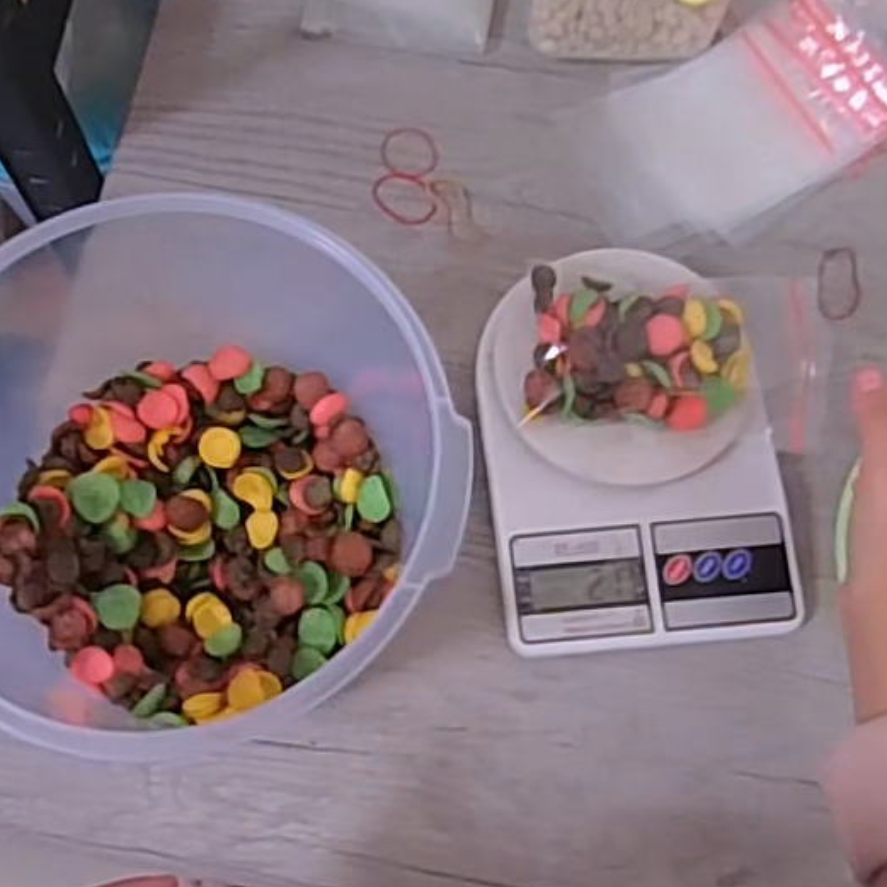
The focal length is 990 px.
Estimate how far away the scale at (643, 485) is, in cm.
51.1
